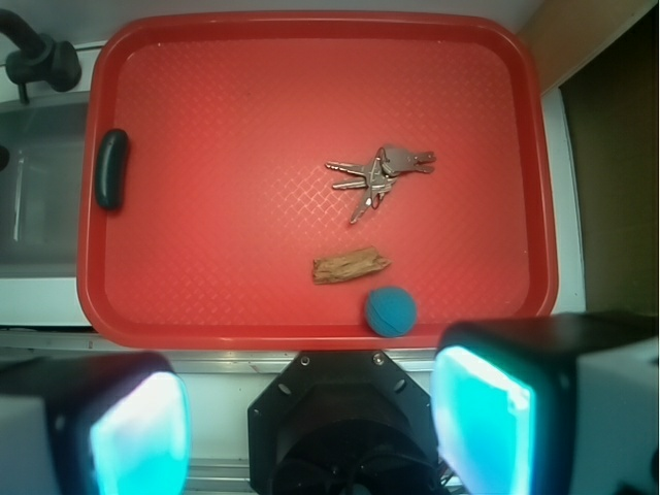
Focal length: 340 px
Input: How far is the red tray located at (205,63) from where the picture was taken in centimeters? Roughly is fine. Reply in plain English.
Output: About 31 centimetres.
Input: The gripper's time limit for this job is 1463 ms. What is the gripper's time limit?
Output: 1463 ms
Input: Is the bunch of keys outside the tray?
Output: No, it's inside the tray.
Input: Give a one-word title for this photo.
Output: Assortment
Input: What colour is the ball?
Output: The ball is blue.
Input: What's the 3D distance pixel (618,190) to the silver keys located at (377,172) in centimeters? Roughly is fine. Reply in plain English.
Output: I get 20 centimetres.
